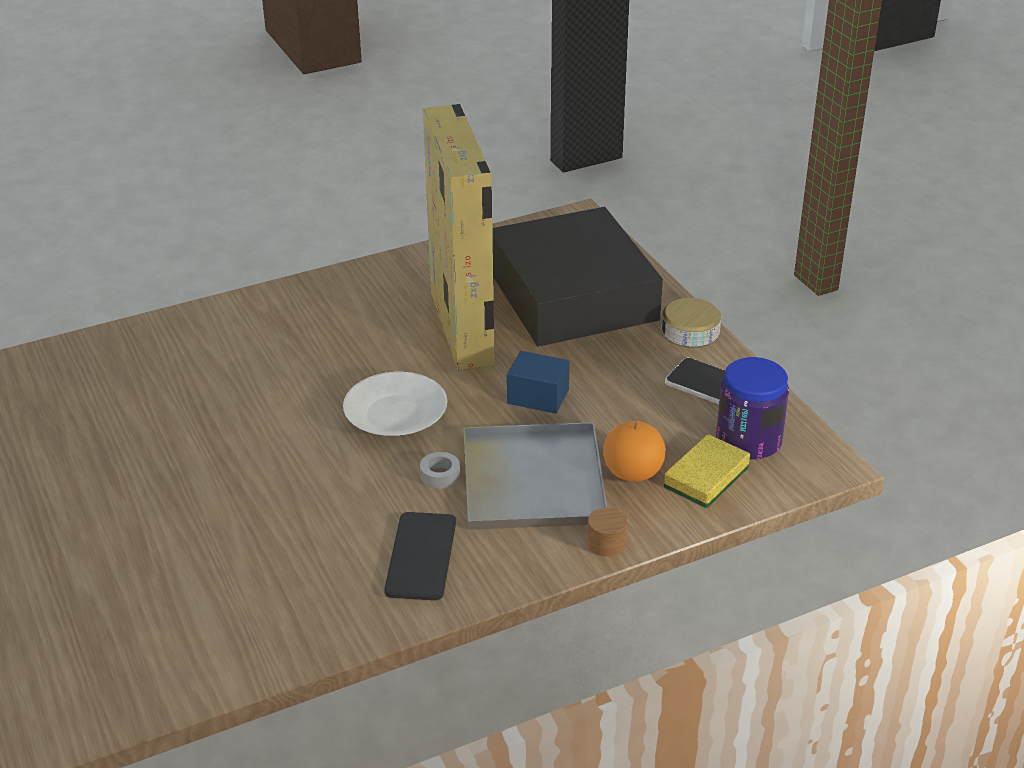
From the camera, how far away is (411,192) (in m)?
4.19

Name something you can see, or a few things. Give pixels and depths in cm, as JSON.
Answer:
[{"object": "box", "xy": [460, 235], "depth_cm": 200.9}, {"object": "phone", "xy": [420, 556], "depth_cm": 182.8}]

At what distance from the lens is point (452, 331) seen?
84.02 inches

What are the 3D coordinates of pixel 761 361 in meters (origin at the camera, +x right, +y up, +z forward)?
(0.325, 0.029, 1.968)

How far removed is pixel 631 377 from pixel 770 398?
26.3 cm

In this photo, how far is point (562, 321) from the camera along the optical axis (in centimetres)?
217.4

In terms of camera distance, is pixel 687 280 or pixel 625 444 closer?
pixel 625 444

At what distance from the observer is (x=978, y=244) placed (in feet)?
12.99

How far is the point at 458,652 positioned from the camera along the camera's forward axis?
2827 millimetres

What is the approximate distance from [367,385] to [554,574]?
1.425 ft

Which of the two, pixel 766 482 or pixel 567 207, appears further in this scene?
pixel 567 207

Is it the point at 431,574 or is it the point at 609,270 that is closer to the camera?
the point at 431,574

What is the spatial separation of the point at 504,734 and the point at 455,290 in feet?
2.69

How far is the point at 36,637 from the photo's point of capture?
5.699 feet

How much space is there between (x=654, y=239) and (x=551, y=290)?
186.4 centimetres

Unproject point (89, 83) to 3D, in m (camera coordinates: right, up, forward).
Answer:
(-1.328, 0.945, 4.745)

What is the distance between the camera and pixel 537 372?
2.05 m

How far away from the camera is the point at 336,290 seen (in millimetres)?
2307
